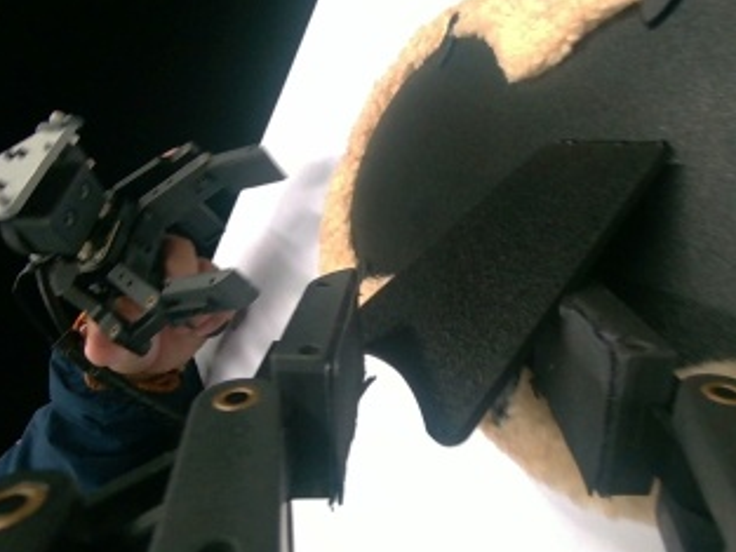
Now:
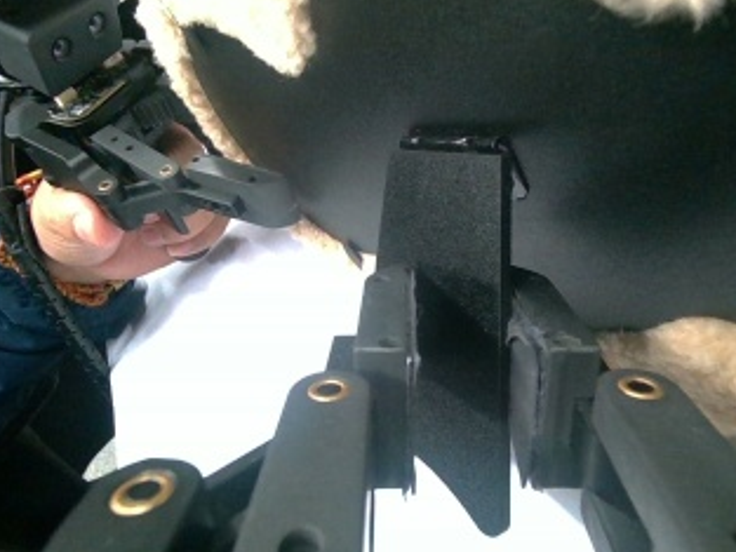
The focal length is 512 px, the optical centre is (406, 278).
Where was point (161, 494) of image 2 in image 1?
on the gripper
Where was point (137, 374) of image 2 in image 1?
hidden
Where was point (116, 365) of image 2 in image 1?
hidden
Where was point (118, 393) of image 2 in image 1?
hidden
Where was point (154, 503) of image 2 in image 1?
on the gripper
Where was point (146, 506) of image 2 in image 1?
on the gripper
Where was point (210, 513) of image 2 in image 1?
on the gripper
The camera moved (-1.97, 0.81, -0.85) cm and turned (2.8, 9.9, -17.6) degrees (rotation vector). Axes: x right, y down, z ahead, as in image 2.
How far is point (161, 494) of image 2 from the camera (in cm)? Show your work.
Match in image 1: it moves with the camera, so can't triangulate
Estimated depth ≈ 5.4 cm
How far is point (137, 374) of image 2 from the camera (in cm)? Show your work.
Match in image 1: hidden, so can't triangulate
Estimated depth ≈ 28.2 cm
